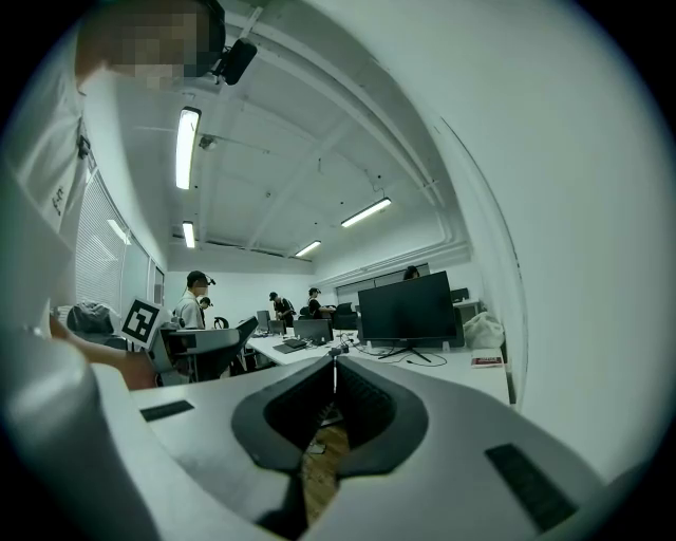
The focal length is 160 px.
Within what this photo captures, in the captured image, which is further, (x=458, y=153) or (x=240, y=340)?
(x=458, y=153)

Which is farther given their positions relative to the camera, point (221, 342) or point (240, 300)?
point (240, 300)

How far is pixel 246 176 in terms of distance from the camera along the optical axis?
2434 millimetres

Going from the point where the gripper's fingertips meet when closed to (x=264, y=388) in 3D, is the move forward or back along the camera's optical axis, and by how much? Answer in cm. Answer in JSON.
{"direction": "back", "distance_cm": 4.6}

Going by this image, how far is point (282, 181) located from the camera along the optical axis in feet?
8.899

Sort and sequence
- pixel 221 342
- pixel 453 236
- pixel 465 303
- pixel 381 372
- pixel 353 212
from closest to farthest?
pixel 381 372
pixel 221 342
pixel 465 303
pixel 453 236
pixel 353 212

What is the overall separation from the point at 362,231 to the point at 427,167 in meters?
2.566

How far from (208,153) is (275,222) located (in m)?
2.343

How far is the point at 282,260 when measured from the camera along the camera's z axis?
561.4 cm

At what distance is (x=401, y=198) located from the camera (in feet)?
11.066

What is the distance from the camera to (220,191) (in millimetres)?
2587

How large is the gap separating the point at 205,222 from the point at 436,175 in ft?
16.957

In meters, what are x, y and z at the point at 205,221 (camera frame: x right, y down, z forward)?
(-3.264, -1.311, 3.150)

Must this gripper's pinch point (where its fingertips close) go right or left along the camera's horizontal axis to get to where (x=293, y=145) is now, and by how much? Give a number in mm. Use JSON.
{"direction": "left", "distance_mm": 691}

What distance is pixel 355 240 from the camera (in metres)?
4.704

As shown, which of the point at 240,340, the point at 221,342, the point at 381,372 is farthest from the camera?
the point at 240,340

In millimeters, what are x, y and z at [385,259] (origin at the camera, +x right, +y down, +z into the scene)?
(1236, -397, 4087)

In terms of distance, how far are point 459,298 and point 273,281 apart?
5371mm

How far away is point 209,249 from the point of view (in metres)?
4.123

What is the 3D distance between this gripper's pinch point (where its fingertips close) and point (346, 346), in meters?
1.226

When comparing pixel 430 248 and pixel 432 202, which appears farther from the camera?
pixel 430 248

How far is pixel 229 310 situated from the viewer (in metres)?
4.057

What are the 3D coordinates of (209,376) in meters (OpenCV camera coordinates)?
(-0.192, 0.153, 0.175)

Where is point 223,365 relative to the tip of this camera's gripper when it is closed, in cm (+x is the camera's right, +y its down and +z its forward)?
(-16.2, 8.1, 8.0)

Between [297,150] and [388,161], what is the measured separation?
1.597 m

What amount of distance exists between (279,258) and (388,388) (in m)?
5.938

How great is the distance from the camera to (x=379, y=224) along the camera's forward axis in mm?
4134
